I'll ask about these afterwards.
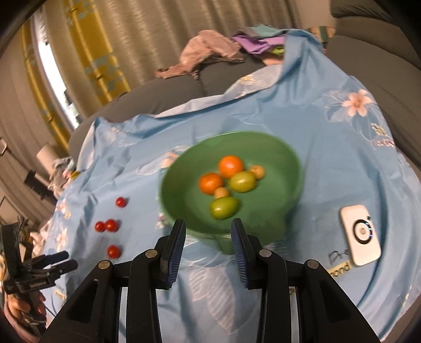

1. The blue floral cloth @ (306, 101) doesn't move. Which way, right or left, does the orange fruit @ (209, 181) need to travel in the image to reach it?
right
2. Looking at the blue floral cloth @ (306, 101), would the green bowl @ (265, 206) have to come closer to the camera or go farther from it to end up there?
farther
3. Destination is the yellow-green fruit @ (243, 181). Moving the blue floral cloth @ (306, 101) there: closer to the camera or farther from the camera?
closer
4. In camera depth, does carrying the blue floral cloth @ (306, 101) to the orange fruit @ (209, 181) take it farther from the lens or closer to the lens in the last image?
closer
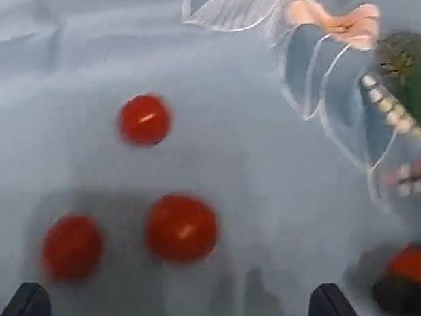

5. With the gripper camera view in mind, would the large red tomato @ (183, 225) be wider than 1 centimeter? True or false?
true
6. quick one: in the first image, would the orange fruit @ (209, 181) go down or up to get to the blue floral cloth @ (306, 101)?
up
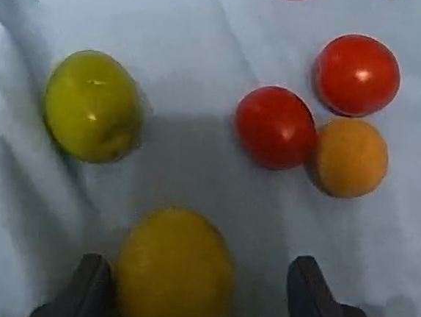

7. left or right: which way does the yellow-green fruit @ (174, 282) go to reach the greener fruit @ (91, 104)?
left
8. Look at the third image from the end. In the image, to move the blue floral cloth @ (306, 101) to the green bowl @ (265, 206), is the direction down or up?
down
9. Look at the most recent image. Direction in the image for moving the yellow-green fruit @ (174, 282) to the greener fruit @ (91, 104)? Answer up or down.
up
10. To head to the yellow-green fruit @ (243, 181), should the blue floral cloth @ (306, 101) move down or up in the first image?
down
